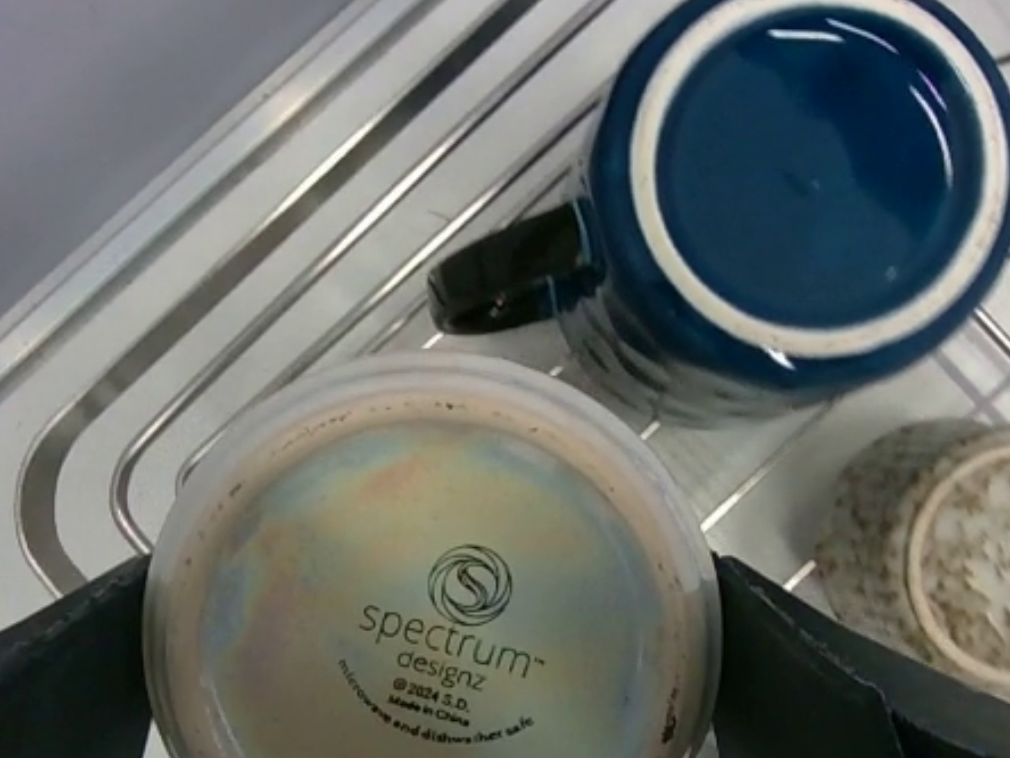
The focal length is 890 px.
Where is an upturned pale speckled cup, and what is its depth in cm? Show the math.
Location: (431, 629)
Endpoints: (144, 637), (719, 637)
Span in pixels = 719 - 144 = 575 px
Actual span ~ 8.0 cm
Depth = focal length * actual span / span in pixels = 890 * 8.0 / 575 = 12.4 cm
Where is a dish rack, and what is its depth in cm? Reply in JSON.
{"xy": [217, 408], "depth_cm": 27.6}
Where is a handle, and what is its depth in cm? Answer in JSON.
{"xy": [510, 272], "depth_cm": 19.3}
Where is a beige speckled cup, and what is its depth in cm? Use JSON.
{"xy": [988, 561], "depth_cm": 20.9}
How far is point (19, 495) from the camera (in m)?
0.276
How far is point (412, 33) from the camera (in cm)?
28.2
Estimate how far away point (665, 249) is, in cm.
16.4
